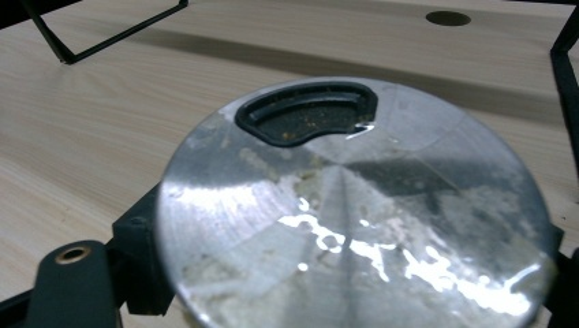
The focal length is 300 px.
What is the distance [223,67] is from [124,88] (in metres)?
0.094

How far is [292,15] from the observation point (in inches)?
15.13

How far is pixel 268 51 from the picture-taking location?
0.315m

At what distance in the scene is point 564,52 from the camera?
0.273 metres

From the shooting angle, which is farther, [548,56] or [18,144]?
[548,56]

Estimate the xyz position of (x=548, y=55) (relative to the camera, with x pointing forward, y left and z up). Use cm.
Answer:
(27.8, -24.4, 10.2)

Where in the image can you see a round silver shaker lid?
(354, 211)

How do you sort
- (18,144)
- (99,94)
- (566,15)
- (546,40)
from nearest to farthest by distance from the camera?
(18,144) < (99,94) < (546,40) < (566,15)

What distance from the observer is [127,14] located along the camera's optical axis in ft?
1.394

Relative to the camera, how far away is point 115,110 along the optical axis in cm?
25.2

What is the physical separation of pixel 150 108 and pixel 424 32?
0.297 meters

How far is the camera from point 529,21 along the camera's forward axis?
336 mm

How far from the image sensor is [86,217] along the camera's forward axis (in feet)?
0.569

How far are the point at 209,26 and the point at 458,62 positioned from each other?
28.8 centimetres

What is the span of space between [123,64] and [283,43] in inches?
6.77

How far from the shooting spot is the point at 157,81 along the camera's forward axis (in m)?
0.283

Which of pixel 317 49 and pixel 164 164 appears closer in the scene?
pixel 164 164

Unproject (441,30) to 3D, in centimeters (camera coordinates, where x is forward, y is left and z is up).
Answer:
(32.9, -17.0, 14.8)
